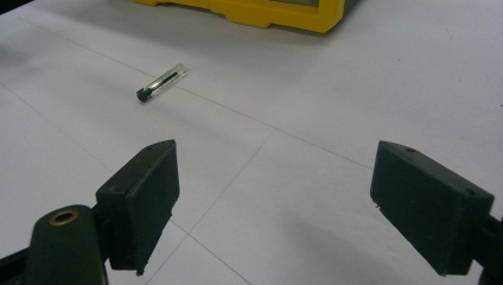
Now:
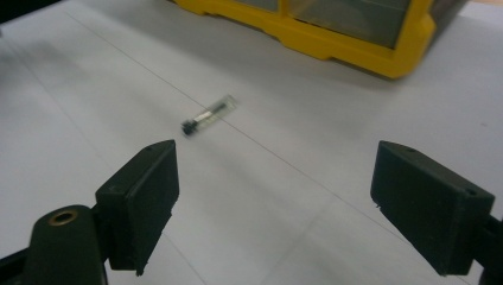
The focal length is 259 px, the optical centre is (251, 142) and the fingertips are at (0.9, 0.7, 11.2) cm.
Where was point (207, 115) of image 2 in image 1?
[160, 83]
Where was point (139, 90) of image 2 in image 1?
[96, 73]
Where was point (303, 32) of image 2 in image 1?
[243, 4]
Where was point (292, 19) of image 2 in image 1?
out of view
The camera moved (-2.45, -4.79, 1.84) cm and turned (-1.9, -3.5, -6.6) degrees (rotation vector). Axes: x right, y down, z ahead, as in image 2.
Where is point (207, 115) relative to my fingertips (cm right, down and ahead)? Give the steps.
Same point in image 1: (160, 83)
Lens distortion: small
Without the rotation = (160, 83) rotated by (1.9, 3.5, 6.6) degrees = (184, 66)
Shift in y = 66 - 115 = -49 px
Pixels from centre = 66 - 142 = -76 px
Depth = (focal length · move down - pixels from centre · move ahead) / shift = (259 · (-4.79) - (-76) · 1.84) / (-49) = (-1240.61 - (-139.84)) / (-49) = -1100.77 / (-49) = 22.5 cm
Right of the camera = (x - centre x) · depth / focal length = (207 - 251) · 22.5 / 259 = -3.8 cm
Down from the camera = (y - centre y) · depth / focal length = (115 - 142) · 22.5 / 259 = -2.3 cm
From the fingertips = (right, down, depth) - fingertips = (-3.8, -2.3, 22.5) - (0.9, 0.7, 11.2) = (-4.7, -3.0, 11.3) cm
Between the fingers? no
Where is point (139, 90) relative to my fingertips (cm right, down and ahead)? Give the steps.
Same point in image 1: (96, 73)
Lens distortion: small
Without the rotation = (96, 73) rotated by (1.9, 3.5, 6.6) degrees = (124, 50)
Shift in y = 50 - 90 = -40 px
Pixels from centre = 50 - 142 = -92 px
Depth = (focal length · move down - pixels from centre · move ahead) / shift = (259 · (-4.79) - (-92) · 1.84) / (-40) = (-1240.61 - (-169.28)) / (-40) = -1071.33 / (-40) = 26.8 cm
Right of the camera = (x - centre x) · depth / focal length = (139 - 251) · 26.8 / 259 = -11.6 cm
Down from the camera = (y - centre y) · depth / focal length = (90 - 142) · 26.8 / 259 = -5.4 cm
From the fingertips = (right, down, depth) - fingertips = (-11.6, -5.4, 26.8) - (0.9, 0.7, 11.2) = (-12.5, -6.1, 15.6) cm
Between the fingers? no
